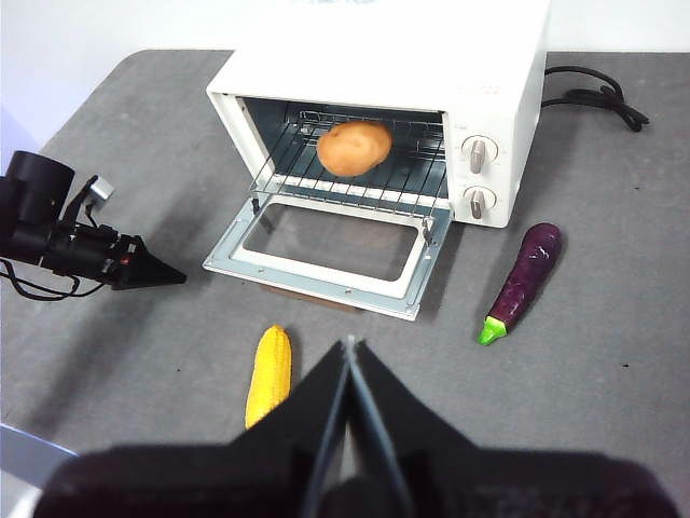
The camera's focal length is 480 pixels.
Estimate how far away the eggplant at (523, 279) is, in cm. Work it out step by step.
True size ≈ 15.5 cm
Edges: (493, 341), (551, 225)
Size in pixels = √((551 − 493)² + (341 − 225)²) = 130 px
Distance from the camera = focal length × true size ÷ size in pixels = 480 × 15.5 ÷ 130 = 57.2 cm
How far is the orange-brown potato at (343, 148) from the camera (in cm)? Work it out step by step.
True size ≈ 8.8 cm
Edges: (317, 148), (389, 148)
Size in pixels = 389 − 317 = 72 px
Distance from the camera = focal length × true size ÷ size in pixels = 480 × 8.8 ÷ 72 = 58.7 cm
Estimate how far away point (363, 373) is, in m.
0.11
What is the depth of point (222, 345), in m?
0.61
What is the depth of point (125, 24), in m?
1.05
